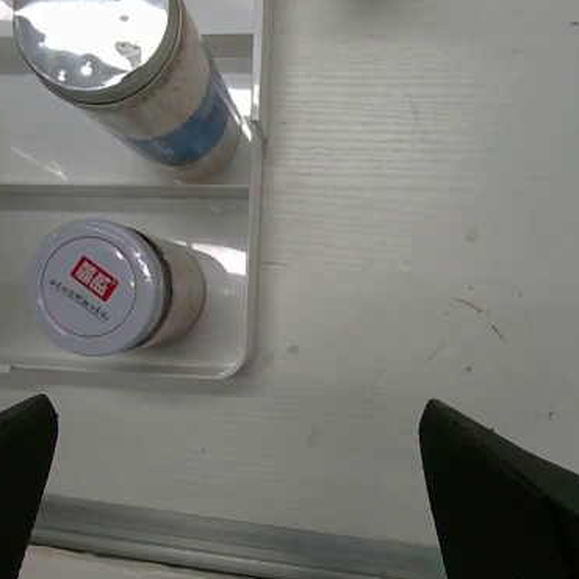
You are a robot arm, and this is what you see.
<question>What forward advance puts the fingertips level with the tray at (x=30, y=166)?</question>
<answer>234 millimeters</answer>
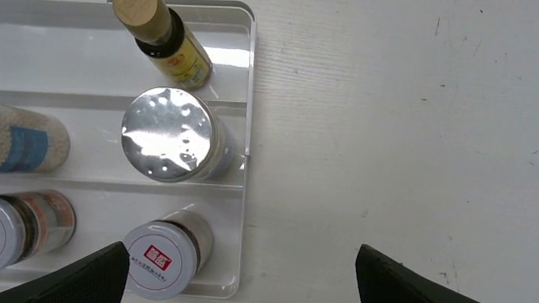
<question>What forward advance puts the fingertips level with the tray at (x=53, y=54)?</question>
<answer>276 millimeters</answer>
